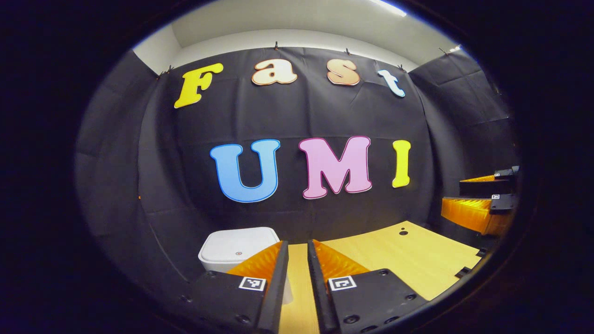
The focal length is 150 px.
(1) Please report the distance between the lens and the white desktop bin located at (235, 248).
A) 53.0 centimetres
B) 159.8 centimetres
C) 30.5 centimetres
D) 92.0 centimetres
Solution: C
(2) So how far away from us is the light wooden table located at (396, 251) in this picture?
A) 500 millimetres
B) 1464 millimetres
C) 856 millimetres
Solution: A
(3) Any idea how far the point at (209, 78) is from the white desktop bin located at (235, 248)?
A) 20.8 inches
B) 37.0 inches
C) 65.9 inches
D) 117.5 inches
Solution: B
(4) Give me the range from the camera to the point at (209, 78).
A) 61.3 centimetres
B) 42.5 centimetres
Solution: A
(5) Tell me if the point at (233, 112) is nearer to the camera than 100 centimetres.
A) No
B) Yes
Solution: B
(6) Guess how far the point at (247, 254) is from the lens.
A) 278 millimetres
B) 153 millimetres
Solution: A
